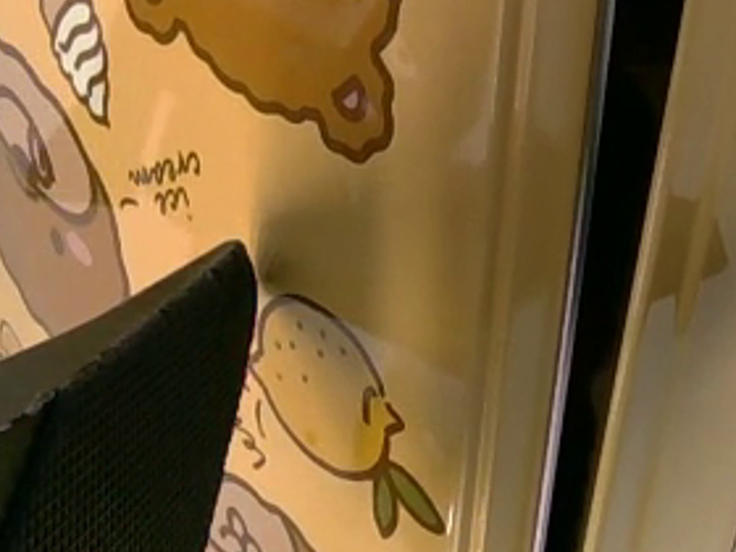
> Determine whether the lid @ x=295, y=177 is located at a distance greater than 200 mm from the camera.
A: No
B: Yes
A
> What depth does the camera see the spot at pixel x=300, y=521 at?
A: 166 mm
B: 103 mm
A
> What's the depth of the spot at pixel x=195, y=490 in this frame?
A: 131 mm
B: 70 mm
A
